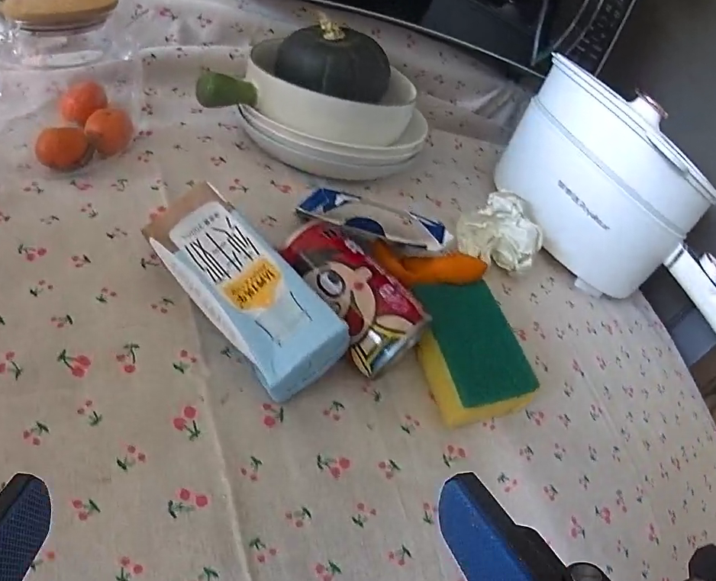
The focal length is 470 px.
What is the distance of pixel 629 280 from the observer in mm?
450

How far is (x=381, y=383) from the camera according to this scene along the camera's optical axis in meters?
0.273

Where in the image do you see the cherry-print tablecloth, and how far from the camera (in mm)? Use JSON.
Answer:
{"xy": [185, 553], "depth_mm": 168}

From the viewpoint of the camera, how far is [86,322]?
22.0cm

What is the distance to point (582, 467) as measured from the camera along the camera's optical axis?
0.290 metres

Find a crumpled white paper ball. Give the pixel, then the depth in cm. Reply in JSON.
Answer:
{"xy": [499, 229], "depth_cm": 39.2}

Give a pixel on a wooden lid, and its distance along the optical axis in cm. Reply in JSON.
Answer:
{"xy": [59, 4], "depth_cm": 22.7}

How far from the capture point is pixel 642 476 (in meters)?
0.312

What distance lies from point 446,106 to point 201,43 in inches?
12.07

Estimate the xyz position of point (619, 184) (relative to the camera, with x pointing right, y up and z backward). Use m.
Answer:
(0.251, 0.103, -0.385)

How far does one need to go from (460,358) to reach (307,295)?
0.336 feet

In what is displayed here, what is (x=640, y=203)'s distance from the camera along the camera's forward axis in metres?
0.384

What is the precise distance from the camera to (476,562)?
0.087 m

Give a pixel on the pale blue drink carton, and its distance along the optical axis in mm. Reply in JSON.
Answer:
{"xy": [254, 293], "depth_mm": 226}

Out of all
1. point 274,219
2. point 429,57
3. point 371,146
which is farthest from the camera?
point 429,57

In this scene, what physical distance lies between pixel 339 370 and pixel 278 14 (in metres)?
0.367

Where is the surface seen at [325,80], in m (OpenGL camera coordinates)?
(-0.019, 0.173, -0.359)

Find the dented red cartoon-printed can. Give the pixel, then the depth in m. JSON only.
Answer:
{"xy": [364, 302], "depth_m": 0.248}

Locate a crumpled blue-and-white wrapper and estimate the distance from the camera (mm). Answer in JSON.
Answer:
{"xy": [369, 215], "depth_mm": 300}

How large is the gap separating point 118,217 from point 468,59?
466 mm

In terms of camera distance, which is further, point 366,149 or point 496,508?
point 366,149

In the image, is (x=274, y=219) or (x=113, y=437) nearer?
(x=113, y=437)

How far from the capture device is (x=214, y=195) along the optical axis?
0.251 m
